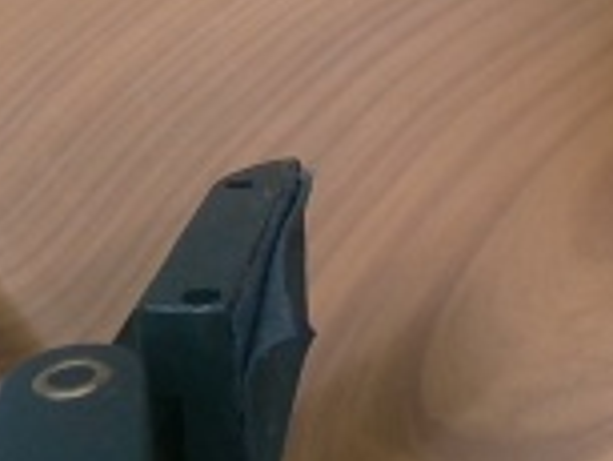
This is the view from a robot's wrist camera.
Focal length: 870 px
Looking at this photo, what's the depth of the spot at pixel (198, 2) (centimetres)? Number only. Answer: 15.7
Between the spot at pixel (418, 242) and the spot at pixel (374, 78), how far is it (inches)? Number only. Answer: 1.2
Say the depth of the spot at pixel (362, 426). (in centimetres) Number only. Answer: 13.9
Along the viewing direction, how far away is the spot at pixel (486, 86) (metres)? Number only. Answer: 0.154
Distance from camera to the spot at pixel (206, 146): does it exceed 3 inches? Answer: Yes
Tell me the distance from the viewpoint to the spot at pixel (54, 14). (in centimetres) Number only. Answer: 15.6
